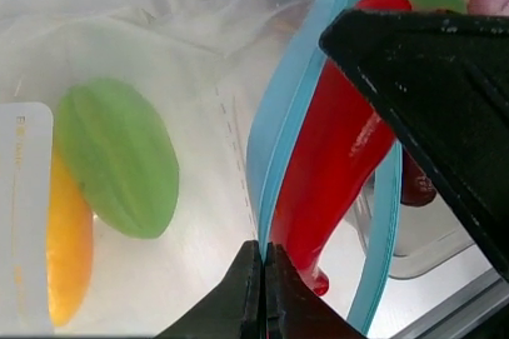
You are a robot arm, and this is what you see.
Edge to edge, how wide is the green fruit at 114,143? about 60mm
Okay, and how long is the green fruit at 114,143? about 101mm
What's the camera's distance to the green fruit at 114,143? about 277mm
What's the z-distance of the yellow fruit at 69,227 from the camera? about 277mm
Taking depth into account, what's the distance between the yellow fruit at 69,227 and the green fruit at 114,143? about 54mm
